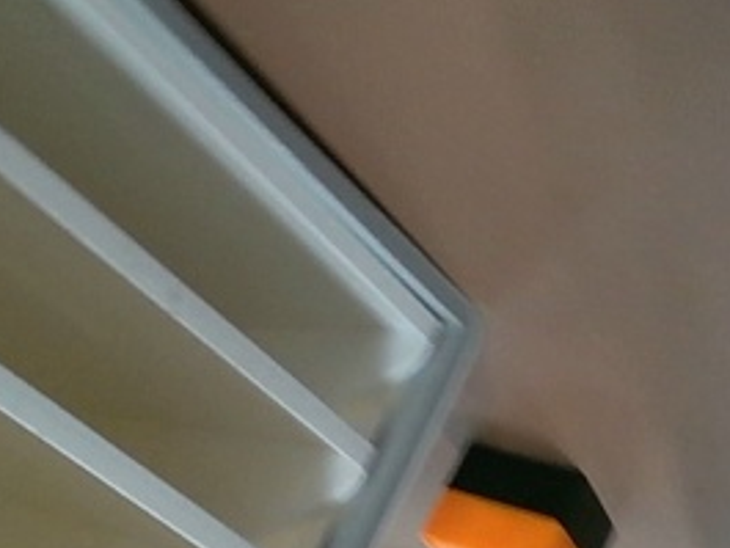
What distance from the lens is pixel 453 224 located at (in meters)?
0.443

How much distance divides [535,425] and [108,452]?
0.855 feet

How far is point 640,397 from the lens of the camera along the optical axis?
48.3 centimetres

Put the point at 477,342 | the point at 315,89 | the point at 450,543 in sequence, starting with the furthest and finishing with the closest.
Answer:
the point at 450,543
the point at 477,342
the point at 315,89

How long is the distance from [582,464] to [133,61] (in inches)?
12.61

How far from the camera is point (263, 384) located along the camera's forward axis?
428 millimetres

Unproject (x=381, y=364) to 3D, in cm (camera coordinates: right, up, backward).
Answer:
(0.8, -4.3, -49.9)

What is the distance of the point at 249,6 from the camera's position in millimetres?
389

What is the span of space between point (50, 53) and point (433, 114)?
15.8cm

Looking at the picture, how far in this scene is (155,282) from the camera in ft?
1.305

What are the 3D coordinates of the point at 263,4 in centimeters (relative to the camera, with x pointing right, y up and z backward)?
(-3.7, 9.6, -38.4)

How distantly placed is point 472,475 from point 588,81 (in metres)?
0.335

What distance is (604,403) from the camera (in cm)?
50.5

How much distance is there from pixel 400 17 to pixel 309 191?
0.108 m

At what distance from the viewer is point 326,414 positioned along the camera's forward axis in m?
0.446

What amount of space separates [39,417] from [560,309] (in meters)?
0.217

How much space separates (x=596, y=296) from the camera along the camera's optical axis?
43.2 cm

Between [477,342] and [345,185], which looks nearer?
[345,185]

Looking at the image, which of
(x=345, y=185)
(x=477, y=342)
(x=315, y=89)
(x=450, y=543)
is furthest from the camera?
(x=450, y=543)

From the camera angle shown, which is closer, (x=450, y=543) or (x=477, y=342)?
(x=477, y=342)

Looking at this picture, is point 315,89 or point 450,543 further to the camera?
point 450,543

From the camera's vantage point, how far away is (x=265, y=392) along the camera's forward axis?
0.432 metres

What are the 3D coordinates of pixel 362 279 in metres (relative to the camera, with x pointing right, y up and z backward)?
(-0.001, -0.003, -0.466)
